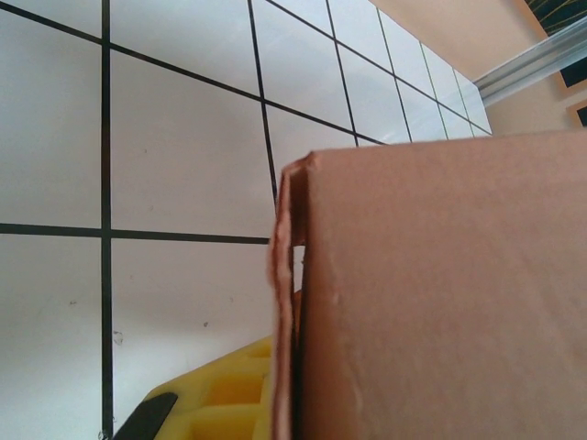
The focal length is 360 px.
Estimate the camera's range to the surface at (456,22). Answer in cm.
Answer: 51.2 cm.
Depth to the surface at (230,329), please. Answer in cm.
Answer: 18.2 cm.
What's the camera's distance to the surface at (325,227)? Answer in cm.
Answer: 6.3 cm.
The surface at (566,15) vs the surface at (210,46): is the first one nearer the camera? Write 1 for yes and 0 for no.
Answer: 0
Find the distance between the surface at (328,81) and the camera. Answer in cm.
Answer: 31.1 cm.
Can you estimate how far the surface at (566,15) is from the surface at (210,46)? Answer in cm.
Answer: 58.9 cm.
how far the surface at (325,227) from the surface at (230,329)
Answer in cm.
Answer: 13.6 cm.
